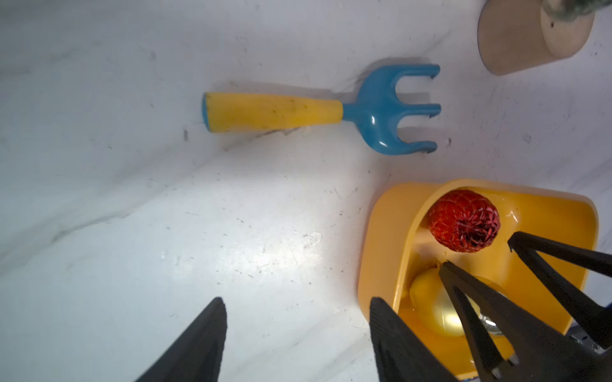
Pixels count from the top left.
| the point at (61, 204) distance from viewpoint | 14.5 cm |
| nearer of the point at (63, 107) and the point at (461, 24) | The point at (63, 107) |
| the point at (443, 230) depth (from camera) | 21.5 cm |
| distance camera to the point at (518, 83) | 24.4 cm |
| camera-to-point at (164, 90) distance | 15.1 cm |
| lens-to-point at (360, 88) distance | 18.4 cm |
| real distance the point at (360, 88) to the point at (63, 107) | 21.1 cm |
